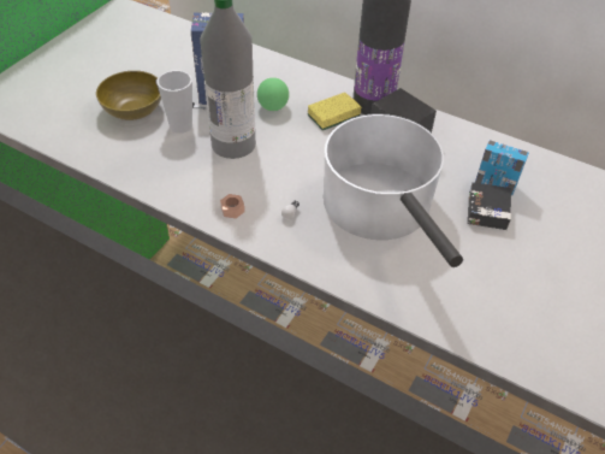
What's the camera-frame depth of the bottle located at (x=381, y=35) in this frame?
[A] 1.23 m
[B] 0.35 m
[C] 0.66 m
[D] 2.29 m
A
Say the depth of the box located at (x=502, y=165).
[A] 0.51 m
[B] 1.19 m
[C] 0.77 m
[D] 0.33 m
B
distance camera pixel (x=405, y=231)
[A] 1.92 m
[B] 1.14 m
B
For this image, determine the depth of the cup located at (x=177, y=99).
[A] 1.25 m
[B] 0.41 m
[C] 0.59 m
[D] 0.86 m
A
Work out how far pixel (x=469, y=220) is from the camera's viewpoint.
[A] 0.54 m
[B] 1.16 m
B
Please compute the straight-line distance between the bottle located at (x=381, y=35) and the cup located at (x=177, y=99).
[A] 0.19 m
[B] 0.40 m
B
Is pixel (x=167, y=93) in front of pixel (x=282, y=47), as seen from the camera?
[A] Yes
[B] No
A
